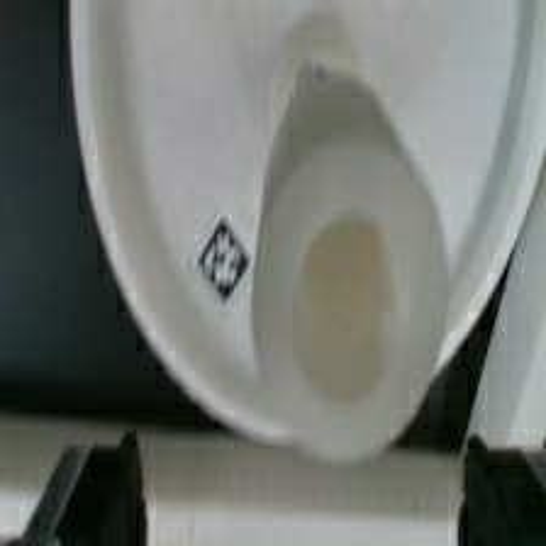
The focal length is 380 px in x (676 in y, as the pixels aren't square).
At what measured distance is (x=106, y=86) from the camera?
158 millimetres

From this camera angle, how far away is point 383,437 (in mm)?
90

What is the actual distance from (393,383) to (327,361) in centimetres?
1.6

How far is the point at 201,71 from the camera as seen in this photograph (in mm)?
169

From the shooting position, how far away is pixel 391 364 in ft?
0.29

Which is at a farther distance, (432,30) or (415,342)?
(432,30)

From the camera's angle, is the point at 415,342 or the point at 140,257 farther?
the point at 140,257

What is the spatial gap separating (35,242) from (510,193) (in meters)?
0.23

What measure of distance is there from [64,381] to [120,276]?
69 millimetres

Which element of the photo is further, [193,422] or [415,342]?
[193,422]

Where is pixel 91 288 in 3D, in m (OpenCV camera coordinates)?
(-0.095, 0.006, 0.198)

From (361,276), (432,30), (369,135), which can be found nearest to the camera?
(369,135)

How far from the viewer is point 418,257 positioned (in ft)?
0.26

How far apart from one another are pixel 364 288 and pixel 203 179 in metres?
0.11

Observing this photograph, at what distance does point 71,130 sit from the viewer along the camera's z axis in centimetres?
17.4

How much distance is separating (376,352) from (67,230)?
16.0 centimetres

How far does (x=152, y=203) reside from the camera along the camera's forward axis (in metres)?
0.18

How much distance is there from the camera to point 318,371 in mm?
92

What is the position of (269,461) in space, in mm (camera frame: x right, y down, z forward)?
(-4, 64, 227)

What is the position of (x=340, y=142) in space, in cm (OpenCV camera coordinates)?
(1.2, -1.4, 7.5)

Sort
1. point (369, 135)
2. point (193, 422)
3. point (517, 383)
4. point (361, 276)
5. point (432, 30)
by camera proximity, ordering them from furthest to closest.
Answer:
point (193, 422), point (517, 383), point (432, 30), point (361, 276), point (369, 135)

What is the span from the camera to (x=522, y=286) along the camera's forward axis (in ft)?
0.65

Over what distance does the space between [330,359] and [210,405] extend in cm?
12.5
